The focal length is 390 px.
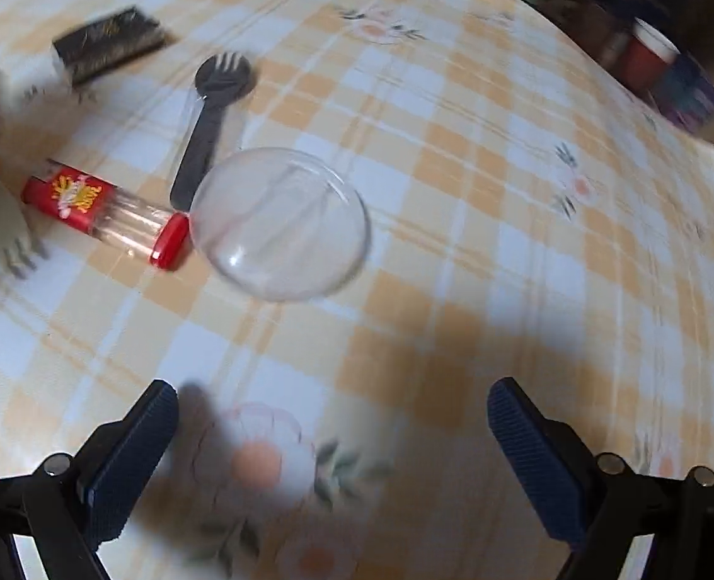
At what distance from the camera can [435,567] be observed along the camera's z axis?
110 mm

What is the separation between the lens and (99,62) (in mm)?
153

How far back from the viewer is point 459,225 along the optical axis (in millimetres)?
171

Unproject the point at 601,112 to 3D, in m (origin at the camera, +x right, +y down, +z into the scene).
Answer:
(0.227, -0.159, 0.276)

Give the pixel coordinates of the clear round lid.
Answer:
[281,223]

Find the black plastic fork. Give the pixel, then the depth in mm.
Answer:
(208,122), 160 mm

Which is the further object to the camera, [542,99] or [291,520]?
[542,99]

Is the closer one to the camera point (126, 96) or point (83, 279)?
point (83, 279)

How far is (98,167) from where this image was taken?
13.8 cm

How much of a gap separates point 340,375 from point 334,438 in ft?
0.072

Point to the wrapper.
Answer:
[0, 106]

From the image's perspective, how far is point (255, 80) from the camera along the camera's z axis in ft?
0.591

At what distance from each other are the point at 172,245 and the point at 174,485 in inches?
3.27

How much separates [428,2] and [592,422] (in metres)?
0.353

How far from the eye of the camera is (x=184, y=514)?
99 millimetres

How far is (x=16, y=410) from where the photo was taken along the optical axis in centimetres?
9.3

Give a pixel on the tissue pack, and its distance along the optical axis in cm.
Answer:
(111, 40), 15.1 cm

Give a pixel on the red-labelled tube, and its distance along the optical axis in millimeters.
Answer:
[101, 210], 124 millimeters

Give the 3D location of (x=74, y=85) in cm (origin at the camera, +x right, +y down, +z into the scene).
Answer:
(-15.8, -11.5, 15.3)

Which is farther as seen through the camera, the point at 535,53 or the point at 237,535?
the point at 535,53

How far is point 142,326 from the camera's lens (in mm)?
120

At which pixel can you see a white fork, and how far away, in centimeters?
(4, 232), 11.4 centimeters

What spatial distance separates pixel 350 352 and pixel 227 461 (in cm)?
5.6
